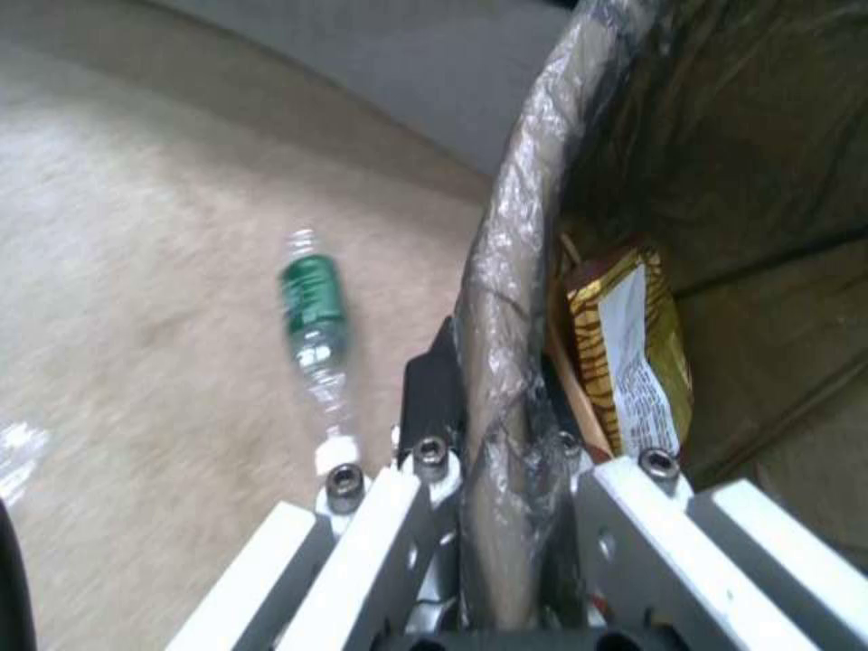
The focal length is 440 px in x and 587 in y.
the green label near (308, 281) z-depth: 42.7 centimetres
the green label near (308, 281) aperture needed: 5.4 centimetres
